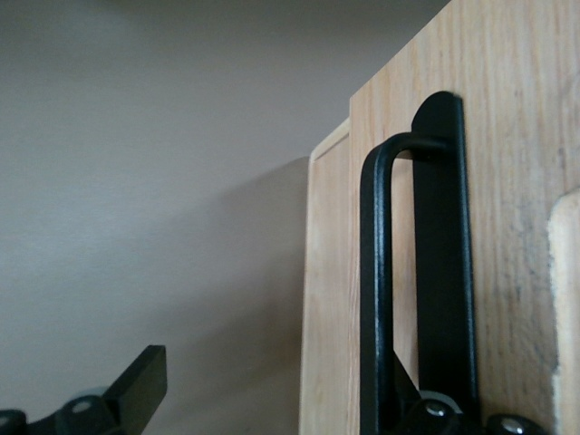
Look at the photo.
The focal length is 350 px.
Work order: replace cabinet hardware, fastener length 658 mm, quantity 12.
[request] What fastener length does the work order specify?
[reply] 658 mm
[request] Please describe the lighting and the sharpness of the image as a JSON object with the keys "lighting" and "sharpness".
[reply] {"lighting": "dim", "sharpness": "somewhat soft and grainy"}
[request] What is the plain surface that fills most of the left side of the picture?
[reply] It appears to be a plain grey wall with a shadow cast upon it.
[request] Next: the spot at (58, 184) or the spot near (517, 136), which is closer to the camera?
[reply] The spot near (517, 136)
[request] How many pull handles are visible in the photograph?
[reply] One pull handle is visible.
